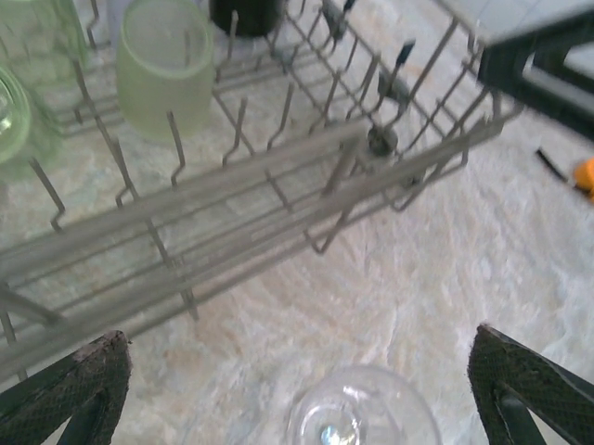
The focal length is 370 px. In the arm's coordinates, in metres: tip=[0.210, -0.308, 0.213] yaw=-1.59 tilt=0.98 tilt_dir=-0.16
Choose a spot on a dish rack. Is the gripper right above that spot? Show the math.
Dish rack: at (382, 144)
Spot straight below the gripper: (246, 394)
Offset right in the picture: about 0.125 m
Offset up in the picture: about 0.236 m
Picture right, in the arm's axes = (cos(yaw), sin(yaw)) = (cos(-1.59), sin(-1.59)) = (-0.019, -1.000)
Picture up, in the arm's axes = (-sin(yaw), cos(yaw)) = (1.000, -0.019)
Move = offset right * picture right + offset up * picture up = 0.125 * (-0.019, -1.000) + 0.236 * (1.000, -0.019) = (0.234, -0.129) m
New position = tip + move = (0.210, -0.308) + (0.234, -0.129) = (0.444, -0.437) m
Length of the move = sqrt(0.234^2 + (-0.129)^2) = 0.267 m
Lined up (within 0.02 m)? 0.267 >= 0.02, so no
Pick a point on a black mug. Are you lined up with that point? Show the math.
Black mug: at (261, 16)
Spot straight below the gripper: (246, 394)
Offset right in the picture: about -0.011 m, after correcting for the viewing angle (in raw pixels, the point is right of the landing spot)
Offset up in the picture: about 0.345 m
Picture right, in the arm's axes = (cos(yaw), sin(yaw)) = (cos(-1.59), sin(-1.59)) = (-0.019, -1.000)
Picture up, in the arm's axes = (-sin(yaw), cos(yaw)) = (1.000, -0.019)
Move = offset right * picture right + offset up * picture up = -0.011 * (-0.019, -1.000) + 0.345 * (1.000, -0.019) = (0.345, 0.004) m
New position = tip + move = (0.210, -0.308) + (0.345, 0.004) = (0.555, -0.304) m
Length of the move = sqrt(0.345^2 + 0.004^2) = 0.345 m
Lined up (within 0.02 m)? 0.345 >= 0.02, so no
